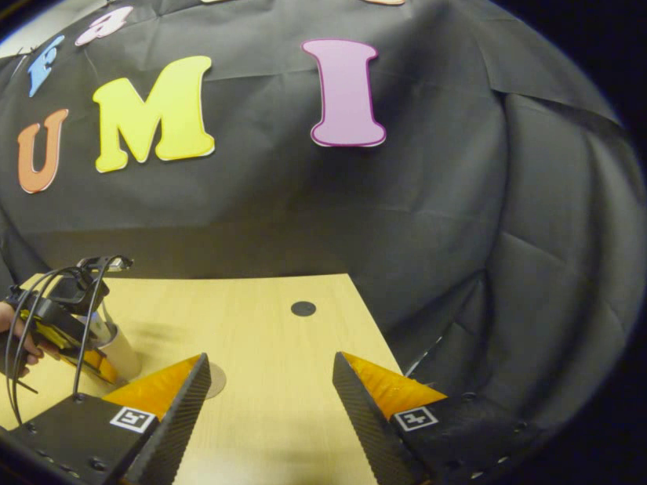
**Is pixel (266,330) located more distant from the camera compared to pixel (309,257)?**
no

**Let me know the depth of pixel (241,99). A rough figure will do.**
Pixel (241,99) has a depth from the camera of 441mm.

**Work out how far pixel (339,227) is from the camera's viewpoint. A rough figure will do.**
Along the camera's viewing axis, pixel (339,227) is 585mm out.

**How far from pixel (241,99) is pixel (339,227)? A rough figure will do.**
Straight-line distance, pixel (339,227) to pixel (241,99): 400mm.

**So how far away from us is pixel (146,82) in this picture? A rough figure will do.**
Pixel (146,82) appears at a camera distance of 377mm.

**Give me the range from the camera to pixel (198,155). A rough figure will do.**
Judging by eye, pixel (198,155) is 477mm from the camera.

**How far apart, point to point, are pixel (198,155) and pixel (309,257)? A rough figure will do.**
Pixel (309,257) lies at a distance from pixel (198,155) of about 379mm.

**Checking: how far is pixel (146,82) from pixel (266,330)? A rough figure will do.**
Going straight from pixel (146,82) to pixel (266,330) covers 712mm.

